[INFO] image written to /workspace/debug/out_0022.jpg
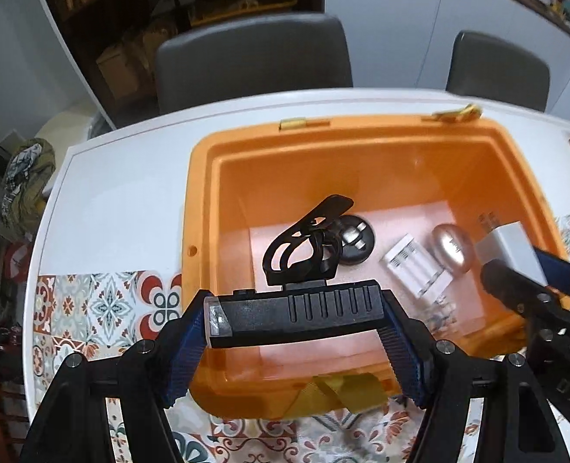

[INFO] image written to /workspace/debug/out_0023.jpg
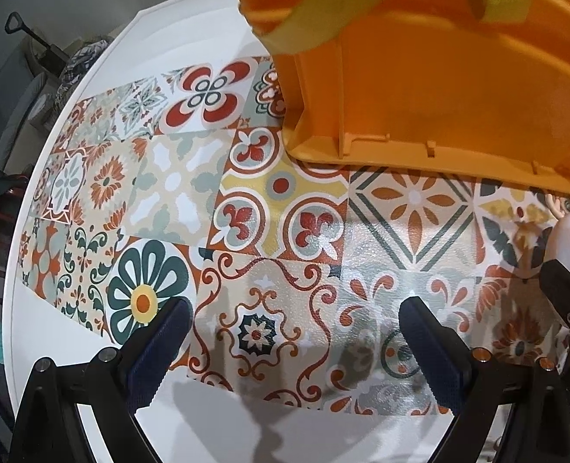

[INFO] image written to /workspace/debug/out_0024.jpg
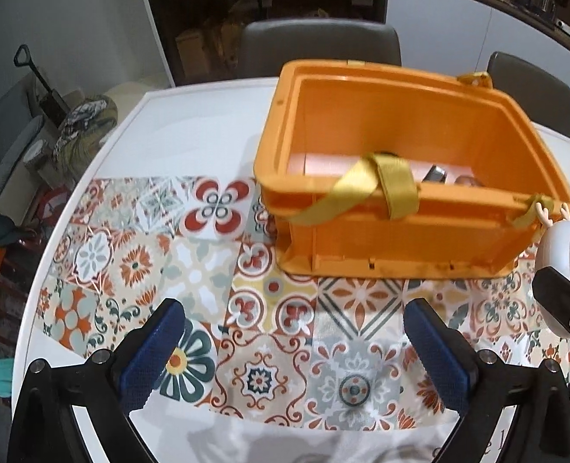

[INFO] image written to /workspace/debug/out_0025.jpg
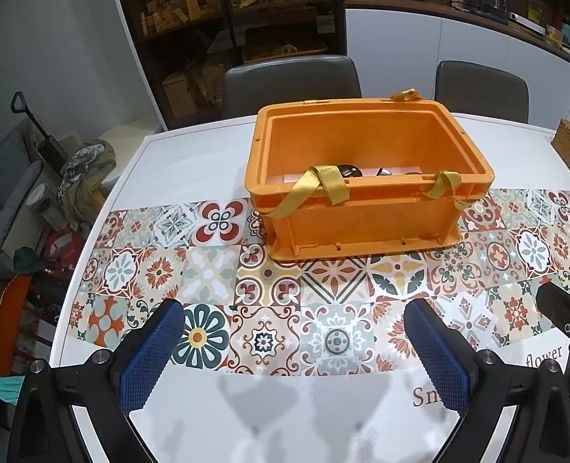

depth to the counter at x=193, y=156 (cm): 58.0
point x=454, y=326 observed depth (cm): 28.5
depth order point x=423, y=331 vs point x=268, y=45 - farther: point x=268, y=45
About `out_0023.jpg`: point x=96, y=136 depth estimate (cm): 25.4
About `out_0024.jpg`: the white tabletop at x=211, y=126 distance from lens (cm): 44.0
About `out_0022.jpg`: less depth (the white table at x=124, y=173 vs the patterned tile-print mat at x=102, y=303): patterned tile-print mat
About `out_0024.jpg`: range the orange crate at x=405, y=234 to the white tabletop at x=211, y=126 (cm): 38.3
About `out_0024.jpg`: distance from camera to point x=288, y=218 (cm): 18.2
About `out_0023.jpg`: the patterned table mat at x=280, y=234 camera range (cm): 17.3
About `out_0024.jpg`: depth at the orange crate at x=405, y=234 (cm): 20.4
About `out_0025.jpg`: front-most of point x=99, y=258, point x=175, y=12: point x=99, y=258
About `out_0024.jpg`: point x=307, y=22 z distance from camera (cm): 46.2
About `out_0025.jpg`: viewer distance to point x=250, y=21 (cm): 109.9
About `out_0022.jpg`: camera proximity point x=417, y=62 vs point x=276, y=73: point x=276, y=73
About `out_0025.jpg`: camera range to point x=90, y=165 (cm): 106.4
